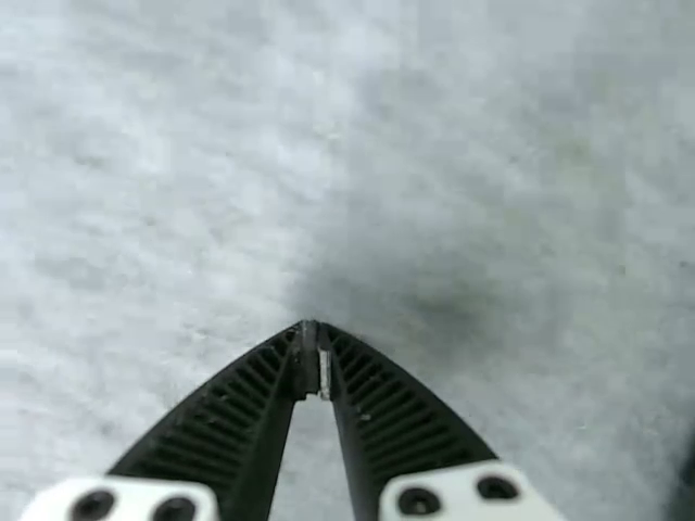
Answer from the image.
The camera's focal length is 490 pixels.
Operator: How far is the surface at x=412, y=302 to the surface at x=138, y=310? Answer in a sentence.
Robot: The real-world distance between the surface at x=412, y=302 and the surface at x=138, y=310 is approximately 6.3 cm.
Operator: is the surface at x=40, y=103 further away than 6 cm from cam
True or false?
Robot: True
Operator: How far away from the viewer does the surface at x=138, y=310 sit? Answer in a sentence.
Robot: Relative to the camera, the surface at x=138, y=310 sits at a depth of 11.4 cm.
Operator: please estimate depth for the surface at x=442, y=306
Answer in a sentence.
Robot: As far as I can tell, the surface at x=442, y=306 is 11.5 cm from the camera.
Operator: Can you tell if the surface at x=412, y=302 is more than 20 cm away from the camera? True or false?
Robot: False
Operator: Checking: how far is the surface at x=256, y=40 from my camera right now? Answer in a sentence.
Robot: Seen from the camera, the surface at x=256, y=40 lies at a depth of 9.4 cm.
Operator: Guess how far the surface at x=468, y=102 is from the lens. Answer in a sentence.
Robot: The depth at the surface at x=468, y=102 is 9.9 cm.
